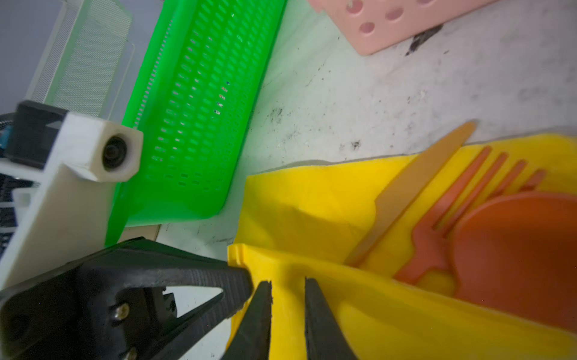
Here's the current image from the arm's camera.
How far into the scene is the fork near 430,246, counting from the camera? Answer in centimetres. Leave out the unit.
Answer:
8.7
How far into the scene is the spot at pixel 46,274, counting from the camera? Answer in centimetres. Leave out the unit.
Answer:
8.8
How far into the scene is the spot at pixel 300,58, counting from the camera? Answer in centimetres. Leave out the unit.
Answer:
19.8
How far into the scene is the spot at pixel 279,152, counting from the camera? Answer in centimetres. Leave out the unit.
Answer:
18.4
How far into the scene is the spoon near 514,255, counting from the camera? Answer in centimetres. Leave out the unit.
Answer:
6.8
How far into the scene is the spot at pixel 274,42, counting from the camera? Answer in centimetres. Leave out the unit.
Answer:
23.8
